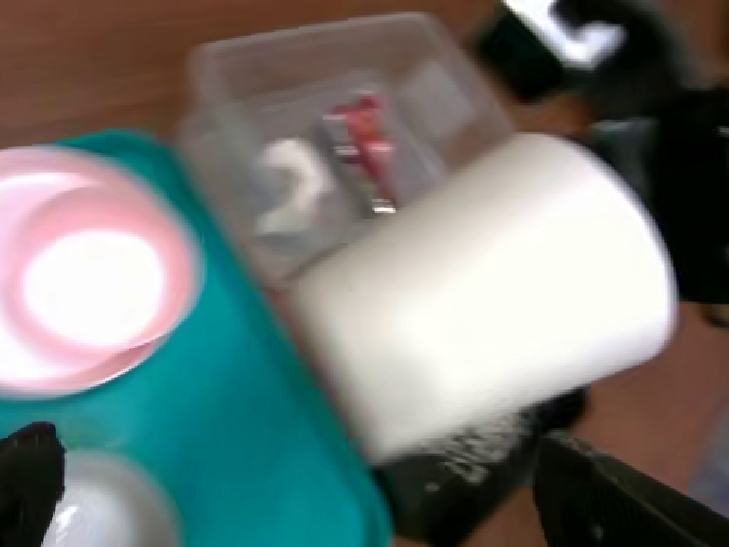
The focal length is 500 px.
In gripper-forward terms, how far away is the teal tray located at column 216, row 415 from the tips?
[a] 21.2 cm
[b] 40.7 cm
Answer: [a] 21.2 cm
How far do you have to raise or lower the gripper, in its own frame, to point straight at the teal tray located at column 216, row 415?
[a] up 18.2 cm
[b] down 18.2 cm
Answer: [b] down 18.2 cm
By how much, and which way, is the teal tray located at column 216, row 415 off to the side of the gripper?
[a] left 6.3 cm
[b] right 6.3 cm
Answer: [a] left 6.3 cm
